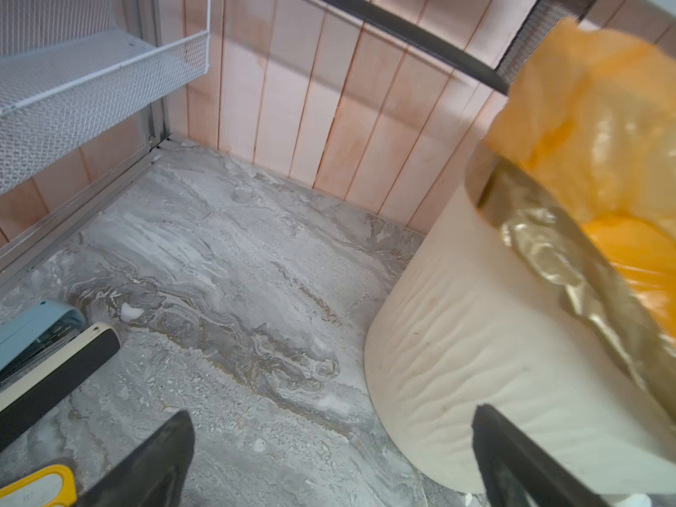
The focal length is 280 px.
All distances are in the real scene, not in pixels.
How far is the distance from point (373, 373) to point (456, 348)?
0.133m

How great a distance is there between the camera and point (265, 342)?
313 millimetres

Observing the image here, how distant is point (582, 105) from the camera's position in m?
0.119

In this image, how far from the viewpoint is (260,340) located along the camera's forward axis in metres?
0.313

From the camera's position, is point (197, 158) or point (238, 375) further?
point (197, 158)

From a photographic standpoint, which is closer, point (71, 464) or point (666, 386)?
point (666, 386)

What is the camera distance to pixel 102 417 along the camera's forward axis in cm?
22.8

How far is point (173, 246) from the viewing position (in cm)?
35.0

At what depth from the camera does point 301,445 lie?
0.264 meters

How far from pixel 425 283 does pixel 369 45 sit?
34.4cm

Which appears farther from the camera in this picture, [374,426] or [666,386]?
[374,426]

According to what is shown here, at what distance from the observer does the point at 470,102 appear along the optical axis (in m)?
0.436

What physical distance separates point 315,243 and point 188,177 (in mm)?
215

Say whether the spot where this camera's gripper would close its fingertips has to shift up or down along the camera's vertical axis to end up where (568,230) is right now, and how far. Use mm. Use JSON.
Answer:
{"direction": "up", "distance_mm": 62}

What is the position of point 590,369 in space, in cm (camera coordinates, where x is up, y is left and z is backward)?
(-5.0, -11.8, -13.3)

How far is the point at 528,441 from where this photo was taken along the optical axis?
0.243 ft

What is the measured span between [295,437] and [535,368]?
0.213 meters

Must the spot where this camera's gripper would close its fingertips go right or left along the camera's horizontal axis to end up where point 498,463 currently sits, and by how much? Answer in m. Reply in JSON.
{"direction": "right", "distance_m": 0.048}

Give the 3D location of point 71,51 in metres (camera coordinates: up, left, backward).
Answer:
(0.203, 0.286, -0.305)

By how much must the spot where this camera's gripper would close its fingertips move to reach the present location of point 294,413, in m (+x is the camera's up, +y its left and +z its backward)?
(-0.096, 0.041, -0.186)

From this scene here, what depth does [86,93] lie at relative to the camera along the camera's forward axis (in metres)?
0.214

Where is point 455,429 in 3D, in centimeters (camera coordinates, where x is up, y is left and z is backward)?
(-12.6, -9.0, -21.6)

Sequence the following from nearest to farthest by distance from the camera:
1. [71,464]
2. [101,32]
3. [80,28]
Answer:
[71,464] → [80,28] → [101,32]

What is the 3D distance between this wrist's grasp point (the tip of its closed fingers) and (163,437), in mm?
49

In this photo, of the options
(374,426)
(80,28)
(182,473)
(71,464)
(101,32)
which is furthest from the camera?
(101,32)

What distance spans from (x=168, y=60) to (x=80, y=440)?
0.330m

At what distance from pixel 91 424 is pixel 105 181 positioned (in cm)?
31.0
